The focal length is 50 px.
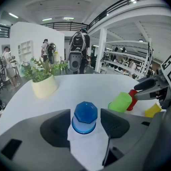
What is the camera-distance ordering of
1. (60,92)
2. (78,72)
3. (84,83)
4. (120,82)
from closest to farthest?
(60,92)
(84,83)
(120,82)
(78,72)

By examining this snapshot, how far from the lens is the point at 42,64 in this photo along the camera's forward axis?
0.174m

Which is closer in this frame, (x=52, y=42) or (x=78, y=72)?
(x=78, y=72)

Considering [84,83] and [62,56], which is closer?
[84,83]

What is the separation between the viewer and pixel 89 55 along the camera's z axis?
5.230 m

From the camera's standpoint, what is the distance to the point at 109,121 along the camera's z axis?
66mm

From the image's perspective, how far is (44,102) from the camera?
0.179 meters

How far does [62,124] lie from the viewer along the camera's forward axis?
0.221 feet

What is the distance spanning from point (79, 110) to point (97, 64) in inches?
120.53

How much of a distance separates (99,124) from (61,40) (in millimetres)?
3880

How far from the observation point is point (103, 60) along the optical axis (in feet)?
7.742

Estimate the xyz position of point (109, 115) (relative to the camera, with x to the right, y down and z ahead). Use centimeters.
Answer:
(3.7, 4.6, 6.7)

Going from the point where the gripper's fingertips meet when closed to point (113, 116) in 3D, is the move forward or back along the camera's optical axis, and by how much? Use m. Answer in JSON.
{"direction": "back", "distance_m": 0.052}

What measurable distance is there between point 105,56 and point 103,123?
2.894 metres

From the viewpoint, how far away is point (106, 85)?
330 mm

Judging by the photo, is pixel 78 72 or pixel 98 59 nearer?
pixel 78 72

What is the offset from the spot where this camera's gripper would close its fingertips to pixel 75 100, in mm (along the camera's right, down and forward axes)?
(-52, 14, 99)

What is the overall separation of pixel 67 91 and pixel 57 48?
3.556 meters

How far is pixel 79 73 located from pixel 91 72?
65.65 inches

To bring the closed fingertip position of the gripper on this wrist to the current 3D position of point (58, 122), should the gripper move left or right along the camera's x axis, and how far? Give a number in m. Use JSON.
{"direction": "left", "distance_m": 0.048}

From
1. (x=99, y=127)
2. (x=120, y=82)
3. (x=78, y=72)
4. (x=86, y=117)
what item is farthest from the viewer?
(x=78, y=72)

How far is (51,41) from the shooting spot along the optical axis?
6.853 feet

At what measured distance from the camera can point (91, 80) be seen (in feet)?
1.200

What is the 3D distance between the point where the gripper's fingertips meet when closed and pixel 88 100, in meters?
0.105

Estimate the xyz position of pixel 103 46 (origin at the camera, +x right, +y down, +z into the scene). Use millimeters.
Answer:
(921, -2054, 2161)

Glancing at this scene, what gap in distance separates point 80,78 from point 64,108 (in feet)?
0.861

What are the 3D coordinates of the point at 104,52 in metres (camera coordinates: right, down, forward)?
(0.988, -1.734, 2.259)
